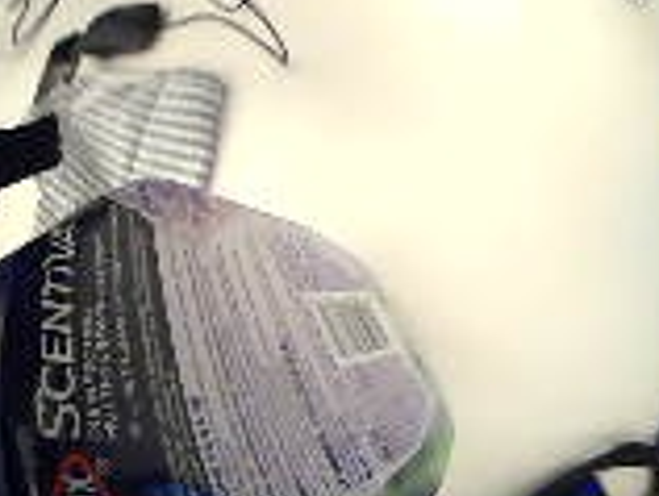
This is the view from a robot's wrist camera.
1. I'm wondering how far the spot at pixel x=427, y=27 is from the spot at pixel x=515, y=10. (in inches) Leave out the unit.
3.0
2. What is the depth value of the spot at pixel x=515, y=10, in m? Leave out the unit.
0.176
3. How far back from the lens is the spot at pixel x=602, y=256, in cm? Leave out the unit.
16.6
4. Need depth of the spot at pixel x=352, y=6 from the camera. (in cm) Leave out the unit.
20.4
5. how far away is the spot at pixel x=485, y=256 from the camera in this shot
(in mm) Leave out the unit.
183
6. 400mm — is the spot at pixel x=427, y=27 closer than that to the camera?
Yes.
